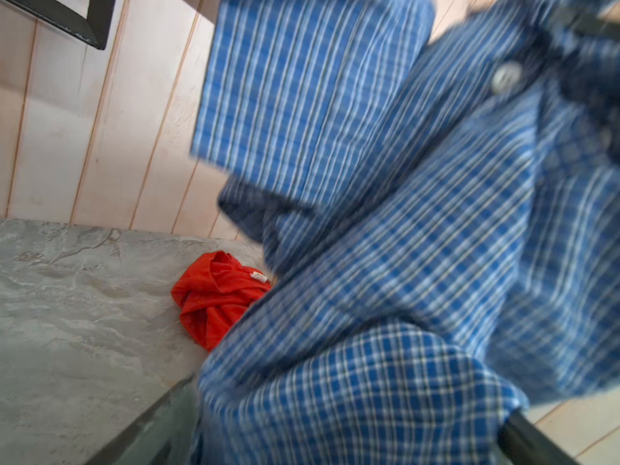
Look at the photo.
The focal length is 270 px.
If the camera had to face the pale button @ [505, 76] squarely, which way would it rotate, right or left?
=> right
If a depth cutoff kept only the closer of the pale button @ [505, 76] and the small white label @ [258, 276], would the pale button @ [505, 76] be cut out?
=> no
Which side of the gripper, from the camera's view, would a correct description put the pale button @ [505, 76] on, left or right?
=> right
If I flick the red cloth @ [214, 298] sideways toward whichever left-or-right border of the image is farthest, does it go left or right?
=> right
